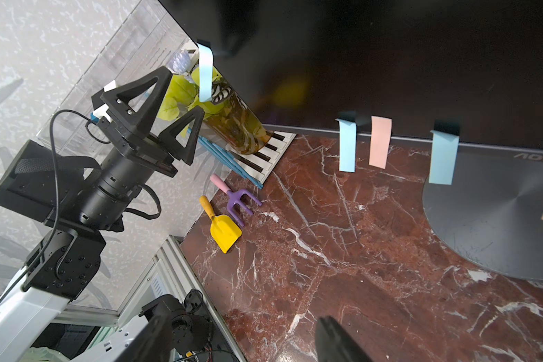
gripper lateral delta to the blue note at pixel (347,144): Right 13.3 centimeters.
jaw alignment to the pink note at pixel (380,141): Right 16.1 centimeters, up 1.6 centimeters.
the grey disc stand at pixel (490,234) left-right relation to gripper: Right.
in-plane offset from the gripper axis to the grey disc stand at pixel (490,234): Right 33.0 centimeters, down 9.6 centimeters.
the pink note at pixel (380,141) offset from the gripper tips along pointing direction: 20.6 centimeters.
